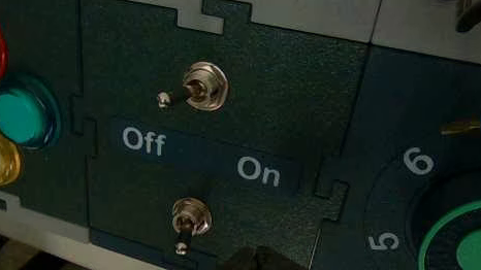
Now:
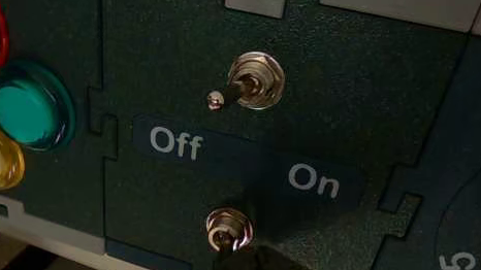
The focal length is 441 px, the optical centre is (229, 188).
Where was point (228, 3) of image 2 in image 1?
[180, 23]
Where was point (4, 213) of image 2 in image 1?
[3, 207]
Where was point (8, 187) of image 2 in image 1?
[6, 182]
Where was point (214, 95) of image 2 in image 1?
[162, 95]
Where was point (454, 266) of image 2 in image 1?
[381, 245]
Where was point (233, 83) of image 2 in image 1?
[184, 87]
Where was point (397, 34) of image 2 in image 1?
[314, 45]
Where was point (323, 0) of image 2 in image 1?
[253, 19]
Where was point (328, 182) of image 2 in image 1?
[271, 173]
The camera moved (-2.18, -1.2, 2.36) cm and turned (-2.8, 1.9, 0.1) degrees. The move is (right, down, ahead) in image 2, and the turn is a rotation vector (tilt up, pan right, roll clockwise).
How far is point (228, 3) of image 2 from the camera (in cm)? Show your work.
Match in image 1: (180, 23)
Lens distortion: small
With the camera's turn undone = (180, 23) rotated by (2.8, -1.9, -0.1) degrees = (164, -3)
Parallax in x = 164 - 228 = -64 px
Pixels from centre = 164 - 229 = -65 px
Depth = (focal length * move right - pixels from centre * move ahead) / parallax = (441 * (-2.18) - (-65) * 2.36) / (-64) = (-961.38 - (-153.4)) / (-64) = -807.98 / (-64) = 12.6 cm
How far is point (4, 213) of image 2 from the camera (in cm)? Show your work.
Match in image 1: (3, 207)
Lens distortion: small
With the camera's turn undone = (3, 207) rotated by (2.8, -1.9, -0.1) degrees = (-16, 186)
Parallax in y = 186 - 213 = -27 px
Pixels from centre = 186 - 188 = -2 px
Depth = (focal length * move down - pixels from centre * move ahead) / parallax = (441 * (-1.2) - (-2) * 2.36) / (-27) = (-529.2 - (-4.72)) / (-27) = -524.48 / (-27) = 19.4 cm
